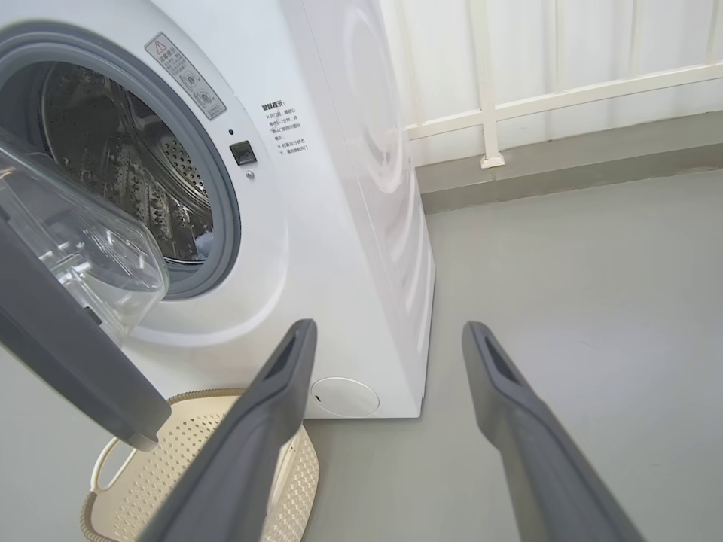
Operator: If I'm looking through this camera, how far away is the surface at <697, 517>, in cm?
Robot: approximately 35.8 cm
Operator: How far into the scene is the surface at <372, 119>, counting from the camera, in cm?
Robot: approximately 47.0 cm
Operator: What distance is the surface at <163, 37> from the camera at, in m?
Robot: approximately 0.324 m
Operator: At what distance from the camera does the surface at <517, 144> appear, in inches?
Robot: approximately 44.5 in
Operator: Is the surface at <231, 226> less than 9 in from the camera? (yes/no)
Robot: no
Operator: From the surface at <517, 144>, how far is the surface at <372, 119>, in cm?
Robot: approximately 83.7 cm
